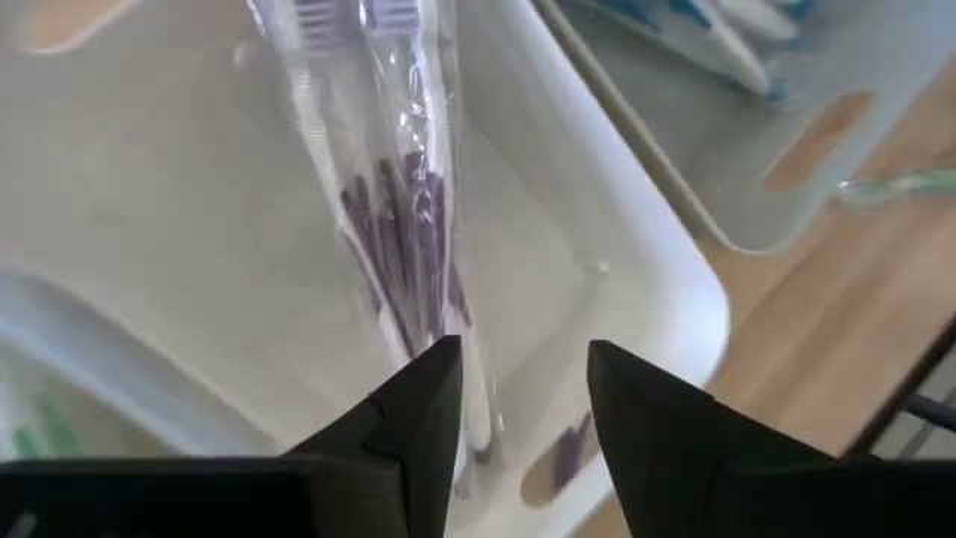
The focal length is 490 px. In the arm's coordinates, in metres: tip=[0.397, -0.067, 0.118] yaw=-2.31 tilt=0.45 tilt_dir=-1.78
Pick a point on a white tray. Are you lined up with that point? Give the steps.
White tray: pixel (628, 269)
Spot straight below the gripper: (457, 316)
Error right in the picture ≈ 0.076 m
Error up in the picture ≈ 0.010 m
Picture right, in the arm's axes = (cos(yaw), sin(yaw)) = (cos(-2.31), sin(-2.31)) = (-0.674, -0.739)
Picture up, in the arm's axes = (-sin(yaw), cos(yaw)) = (0.739, -0.674)
Move = error right * picture right + error up * picture up = 0.076 * (-0.674, -0.739) + 0.010 * (0.739, -0.674) = (-0.044, -0.063) m
Goal = tip + move = (0.397, -0.067) + (-0.044, -0.063) = (0.353, -0.130) m
Length of the move = sqrt((-0.044)^2 + (-0.063)^2) = 0.077 m
Lined up (within 0.02 m)? 0.077 >= 0.02, so no
